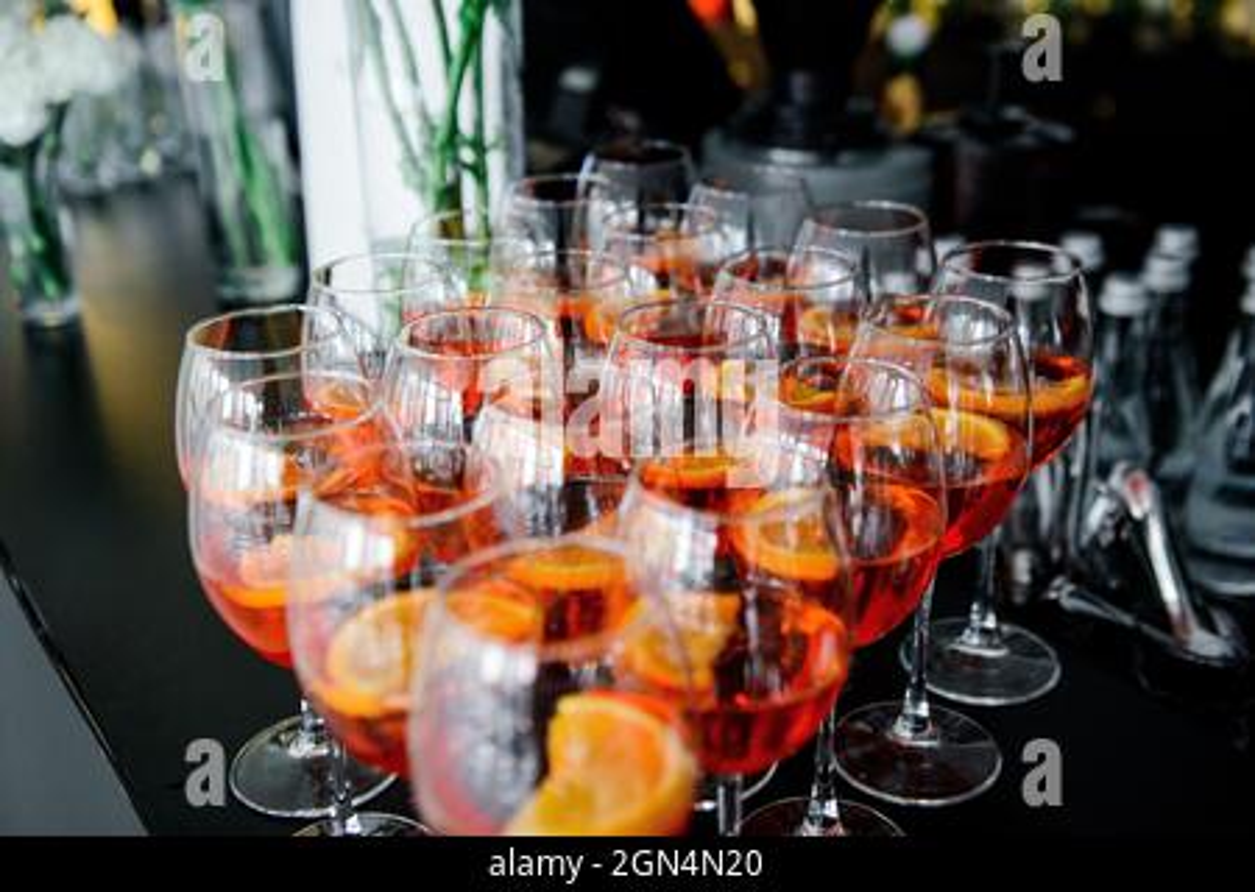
1. Looking from the camera, how much further away is the bottle seen at (1169, 369) than the wine glass seen at (971, 514) in cm?
39.8 cm
2. Looking from the camera, how much further away is the point at (68, 475) than the glass base seen at (916, 759) in cm?
21.0 cm
3. Looking from the camera, how much further away is the point at (974, 483) than the glass rim seen at (732, 514) in cm?
14.4 cm
4. Looking from the camera, how much further away is the point at (497, 374) than the orange slice seen at (612, 773) in cm?
19.0 cm
5. Depth estimate for the point at (626, 734), please. Measure in cm.
64.0 cm
6. Straight-line distance, the glass rim seen at (732, 514) to the glass base seen at (916, 759) in cm?
21.1 cm
